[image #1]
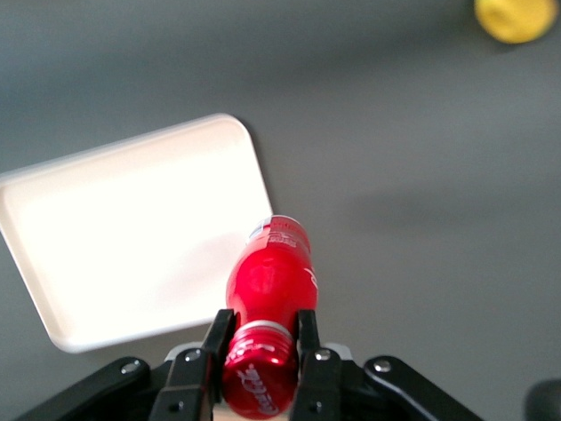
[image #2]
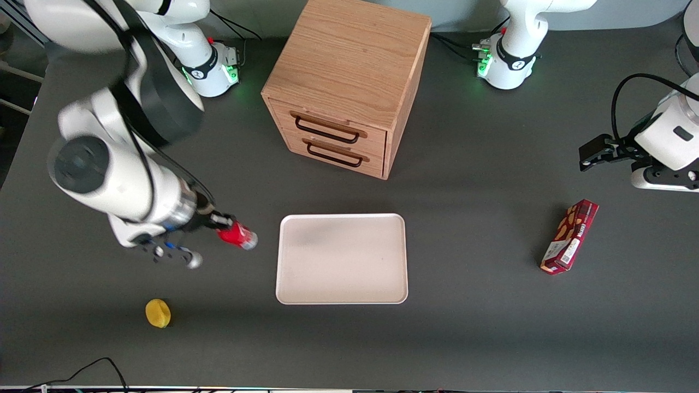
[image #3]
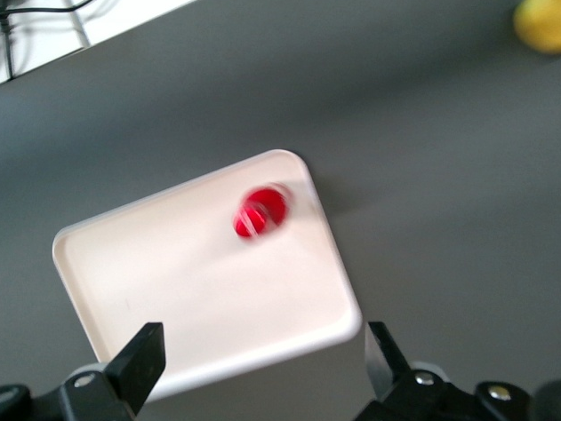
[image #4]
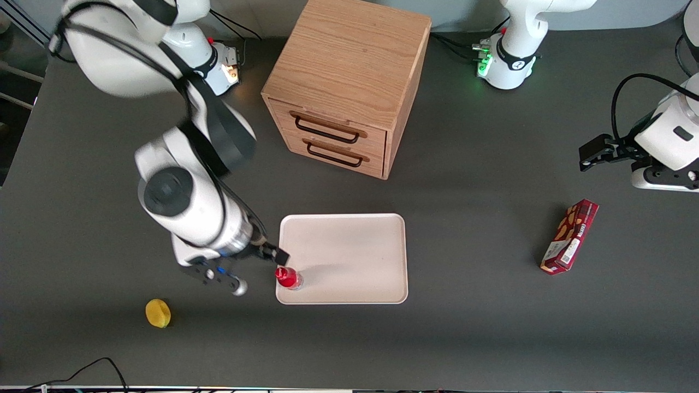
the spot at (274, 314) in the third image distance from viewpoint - 46.7 cm.
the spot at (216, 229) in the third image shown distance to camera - 46.4 cm.
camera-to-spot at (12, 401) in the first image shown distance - 53.3 cm.
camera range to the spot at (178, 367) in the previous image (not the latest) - 48.7 cm.
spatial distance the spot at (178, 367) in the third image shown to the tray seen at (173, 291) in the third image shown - 11.1 cm.
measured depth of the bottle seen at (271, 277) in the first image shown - 15.4 cm.
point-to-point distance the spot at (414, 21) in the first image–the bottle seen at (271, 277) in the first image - 39.3 cm.
